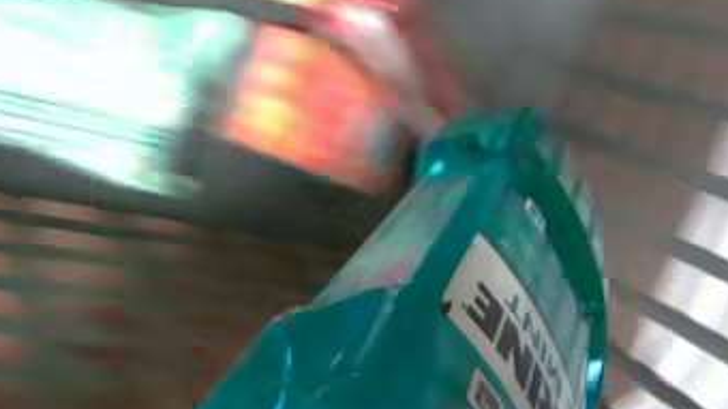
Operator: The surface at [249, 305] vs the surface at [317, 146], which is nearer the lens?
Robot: the surface at [249, 305]
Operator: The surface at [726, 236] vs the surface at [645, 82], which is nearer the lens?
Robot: the surface at [726, 236]
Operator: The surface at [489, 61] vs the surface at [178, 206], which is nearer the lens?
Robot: the surface at [178, 206]
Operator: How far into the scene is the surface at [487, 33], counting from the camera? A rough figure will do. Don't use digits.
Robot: three hundred fifty-three millimetres
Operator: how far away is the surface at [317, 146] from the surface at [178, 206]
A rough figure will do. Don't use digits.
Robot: sixty-four millimetres
